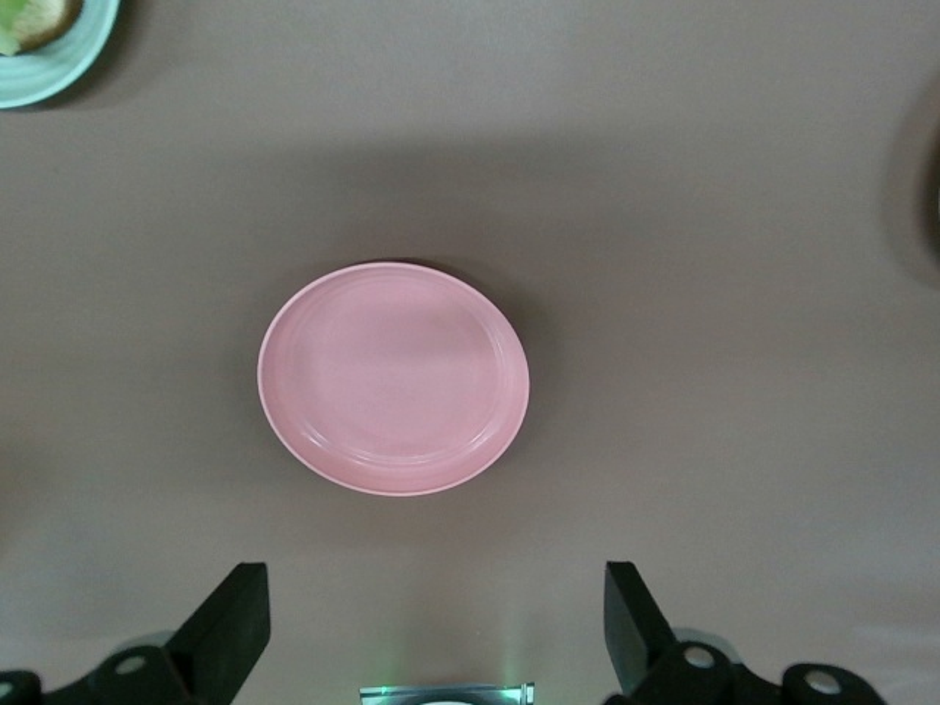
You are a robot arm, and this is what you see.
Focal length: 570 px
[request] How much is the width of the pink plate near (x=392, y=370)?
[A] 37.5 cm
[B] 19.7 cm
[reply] B
